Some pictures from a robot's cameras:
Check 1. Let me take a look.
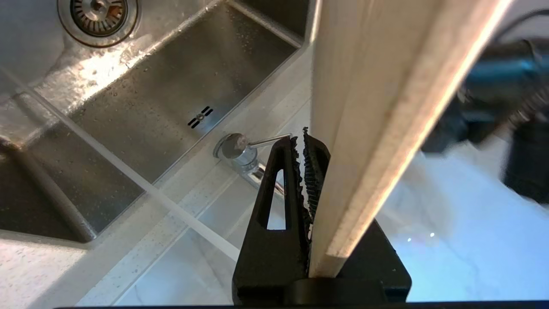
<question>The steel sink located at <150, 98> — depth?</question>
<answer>~19.0 inches</answer>
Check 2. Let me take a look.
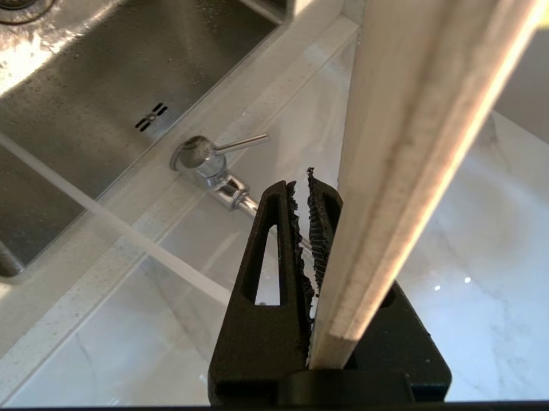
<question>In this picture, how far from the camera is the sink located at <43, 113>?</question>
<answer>~18.5 inches</answer>
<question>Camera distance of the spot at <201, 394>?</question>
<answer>~18.5 inches</answer>
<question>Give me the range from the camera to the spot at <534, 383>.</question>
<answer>~19.3 inches</answer>
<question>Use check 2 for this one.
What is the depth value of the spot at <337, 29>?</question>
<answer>~26.7 inches</answer>
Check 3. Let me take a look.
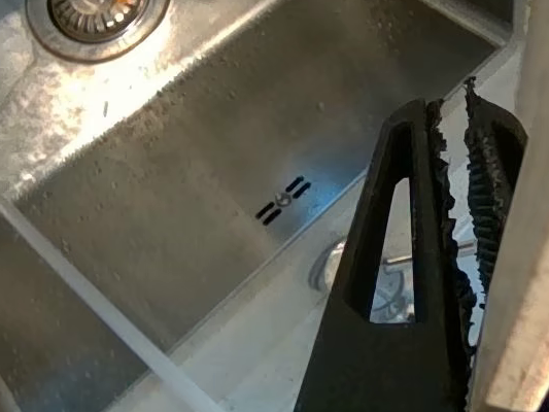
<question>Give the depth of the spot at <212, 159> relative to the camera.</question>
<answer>~22.4 inches</answer>
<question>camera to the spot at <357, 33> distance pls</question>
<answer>~23.6 inches</answer>
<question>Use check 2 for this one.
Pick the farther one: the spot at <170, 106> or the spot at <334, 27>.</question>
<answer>The spot at <334, 27></answer>
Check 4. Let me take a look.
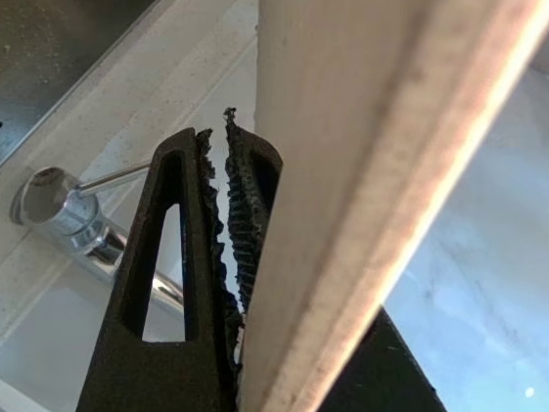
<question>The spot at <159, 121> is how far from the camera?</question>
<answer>~23.9 inches</answer>
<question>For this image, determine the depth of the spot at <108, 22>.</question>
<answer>~21.2 inches</answer>
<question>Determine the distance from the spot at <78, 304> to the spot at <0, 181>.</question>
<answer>~5.2 inches</answer>
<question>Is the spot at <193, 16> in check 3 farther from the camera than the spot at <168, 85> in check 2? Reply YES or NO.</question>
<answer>YES</answer>
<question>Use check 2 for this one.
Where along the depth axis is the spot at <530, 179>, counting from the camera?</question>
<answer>~23.6 inches</answer>
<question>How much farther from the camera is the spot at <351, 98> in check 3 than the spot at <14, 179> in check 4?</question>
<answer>3.7 inches</answer>
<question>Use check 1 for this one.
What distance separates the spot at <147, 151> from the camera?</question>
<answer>~17.7 inches</answer>
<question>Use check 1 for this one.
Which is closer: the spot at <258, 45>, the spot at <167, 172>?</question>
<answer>The spot at <167, 172></answer>
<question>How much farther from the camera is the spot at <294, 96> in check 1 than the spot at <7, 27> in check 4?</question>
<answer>3.3 inches</answer>
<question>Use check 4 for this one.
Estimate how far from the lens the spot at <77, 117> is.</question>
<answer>~20.1 inches</answer>
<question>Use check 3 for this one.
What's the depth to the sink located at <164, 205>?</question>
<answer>~22.0 inches</answer>
